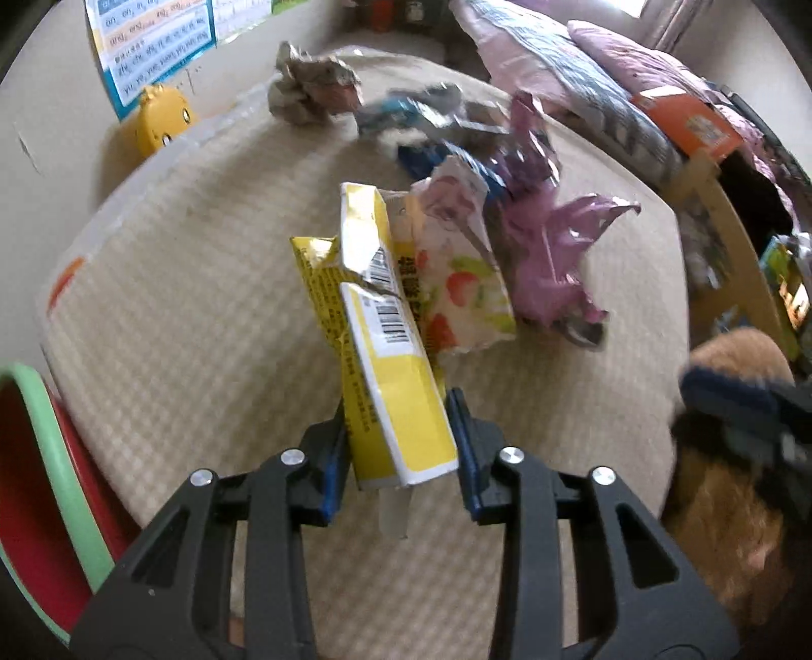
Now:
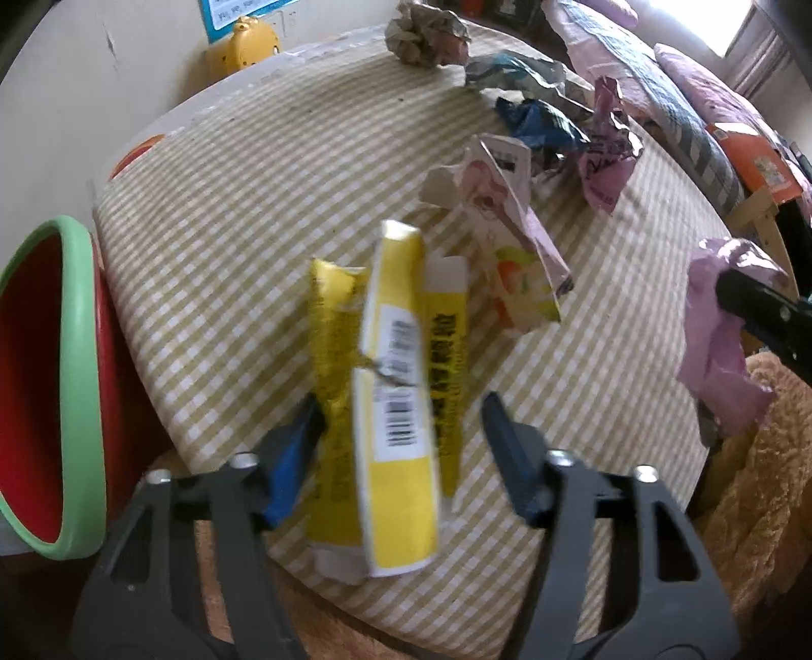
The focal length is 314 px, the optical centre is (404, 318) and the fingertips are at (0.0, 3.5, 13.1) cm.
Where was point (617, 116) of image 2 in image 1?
[536, 136]
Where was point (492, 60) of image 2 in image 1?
[379, 108]
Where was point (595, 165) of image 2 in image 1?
[513, 196]
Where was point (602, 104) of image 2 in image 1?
[519, 124]
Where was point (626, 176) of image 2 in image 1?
[547, 201]
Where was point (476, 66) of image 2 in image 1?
[365, 115]
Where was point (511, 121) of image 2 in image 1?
[414, 172]
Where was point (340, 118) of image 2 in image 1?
[237, 216]
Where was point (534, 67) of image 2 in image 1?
[426, 101]
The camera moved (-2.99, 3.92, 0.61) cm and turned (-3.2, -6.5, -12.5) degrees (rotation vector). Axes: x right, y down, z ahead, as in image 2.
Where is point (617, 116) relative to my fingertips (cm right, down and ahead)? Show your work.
In image 1: (536, 136)
Lens distortion: too large to triangulate
Depth by eye: about 14.6 cm
Right of the camera: about 15.0 cm
Down from the camera: about -14.2 cm
Offset = (right, down, depth) - fingertips = (15.0, -14.2, 14.6) - (0.0, 3.5, 13.1) = (15.0, -17.7, 1.5) cm
Between the fingers? no
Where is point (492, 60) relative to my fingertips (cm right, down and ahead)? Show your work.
In image 1: (379, 108)
Lens distortion: too large to triangulate
Depth by eye: about 16.9 cm
Right of the camera: about 6.6 cm
Down from the camera: about -19.5 cm
Offset = (right, down, depth) - fingertips = (6.6, -19.5, 16.9) - (0.0, 3.5, 13.1) = (6.6, -23.0, 3.8) cm
Between the fingers? no
